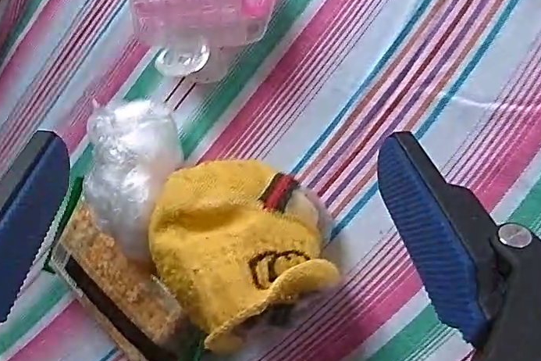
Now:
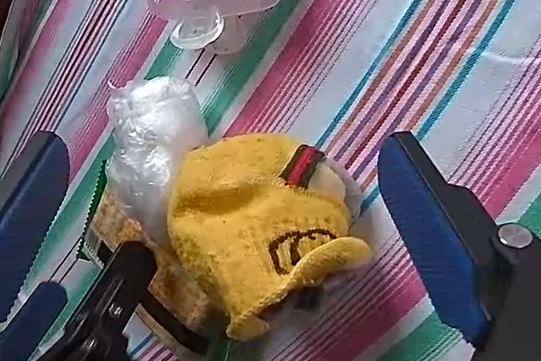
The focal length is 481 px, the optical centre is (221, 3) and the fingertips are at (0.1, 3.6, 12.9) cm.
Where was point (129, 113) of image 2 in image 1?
[111, 132]
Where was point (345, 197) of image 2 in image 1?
[318, 223]
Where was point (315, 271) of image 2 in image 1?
[292, 288]
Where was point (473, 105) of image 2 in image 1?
[442, 144]
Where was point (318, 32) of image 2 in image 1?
[298, 68]
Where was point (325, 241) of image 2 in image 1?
[301, 262]
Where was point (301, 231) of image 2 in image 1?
[278, 251]
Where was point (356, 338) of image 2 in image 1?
[322, 357]
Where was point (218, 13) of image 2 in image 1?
[205, 43]
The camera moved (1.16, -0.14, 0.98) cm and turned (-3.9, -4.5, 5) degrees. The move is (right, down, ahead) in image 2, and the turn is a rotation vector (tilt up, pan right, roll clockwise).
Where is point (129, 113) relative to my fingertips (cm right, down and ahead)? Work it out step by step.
Same point in image 1: (111, 132)
Lens distortion: small
Corrected for the turn = (111, 132) rotated by (3.9, 4.5, -5) degrees = (161, 103)
Shift in x = 161 - 129 = 32 px
Pixels from centre = 161 - 221 = -60 px
Depth = (focal length × move right - pixels from centre × move ahead) / shift = (481 × 1.16 - (-60) × 0.98) / 32 = (557.96 - (-58.8)) / 32 = 616.76 / 32 = 19.3 cm
Right of the camera ≈ -3.8 cm
Down from the camera ≈ 4.6 cm
From the fingertips = (right, down, depth) - fingertips = (-3.8, 4.6, 19.3) - (0.1, 3.6, 12.9) = (-3.9, 1.0, 6.4) cm
Between the fingers? no
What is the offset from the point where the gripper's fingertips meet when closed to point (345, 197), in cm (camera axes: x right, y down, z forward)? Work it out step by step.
Same point in image 1: (318, 223)
Lens distortion: noticeable, but triangulation still works here
Corrected for the turn = (318, 223) rotated by (3.9, 4.5, -5) degrees = (372, 178)
Shift in x = 372 - 345 = 27 px
Pixels from centre = 372 - 221 = 151 px
Depth = (focal length × move right - pixels from centre × move ahead) / shift = (481 × 1.16 - 151 × 0.98) / 27 = (557.96 - 147.98) / 27 = 409.98 / 27 = 15.2 cm
Right of the camera ≈ 4.2 cm
Down from the camera ≈ 6.7 cm
From the fingertips = (right, down, depth) - fingertips = (4.2, 6.7, 15.2) - (0.1, 3.6, 12.9) = (4.1, 3.1, 2.3) cm
Between the fingers? no
